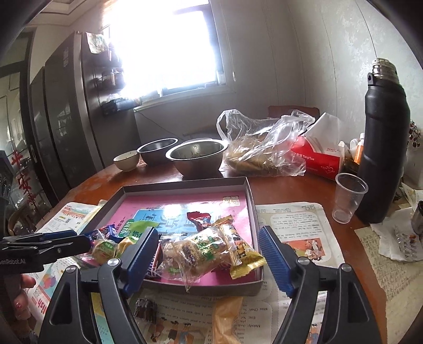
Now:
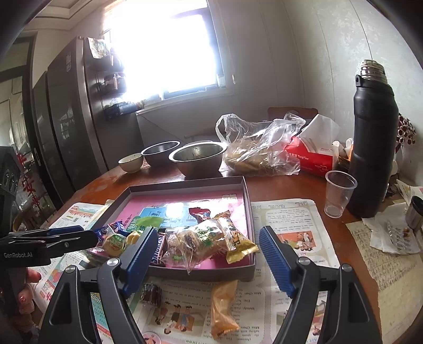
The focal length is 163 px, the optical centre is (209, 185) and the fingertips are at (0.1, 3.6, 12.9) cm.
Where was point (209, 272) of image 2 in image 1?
[210, 288]
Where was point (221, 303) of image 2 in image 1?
[224, 323]
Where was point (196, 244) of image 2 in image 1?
[195, 257]
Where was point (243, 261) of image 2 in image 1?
[249, 276]
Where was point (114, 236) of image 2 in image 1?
[104, 243]
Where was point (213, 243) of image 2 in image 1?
[215, 257]
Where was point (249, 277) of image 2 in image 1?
[255, 291]
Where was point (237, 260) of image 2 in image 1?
[242, 275]
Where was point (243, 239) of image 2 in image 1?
[249, 250]
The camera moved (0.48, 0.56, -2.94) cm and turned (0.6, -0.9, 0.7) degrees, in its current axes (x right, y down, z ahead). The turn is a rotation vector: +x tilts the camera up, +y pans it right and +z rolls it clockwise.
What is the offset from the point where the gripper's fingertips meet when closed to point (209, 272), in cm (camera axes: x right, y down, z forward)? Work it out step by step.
Same point in image 1: (210, 288)
Lens distortion: too large to triangulate
Depth ~ 16.9 cm
Right of the camera ~ -0.1 cm
Down from the camera ~ 10.1 cm
From the fingertips = (right, down, depth) - fingertips = (-0.1, 10.1, 16.9) - (0.1, 3.6, 12.9) = (-0.2, 6.5, 4.0) cm
Would the fingertips close on that exact spot? no
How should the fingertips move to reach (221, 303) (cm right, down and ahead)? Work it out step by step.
Same point in image 1: (224, 323)
Lens distortion: too large to triangulate
Depth ~ 14.2 cm
Right of the camera ~ 1.2 cm
Down from the camera ~ 12.9 cm
From the fingertips = (right, down, depth) - fingertips = (1.2, 12.9, 14.2) - (0.1, 3.6, 12.9) = (1.1, 9.3, 1.3) cm
Would the fingertips close on that exact spot? no
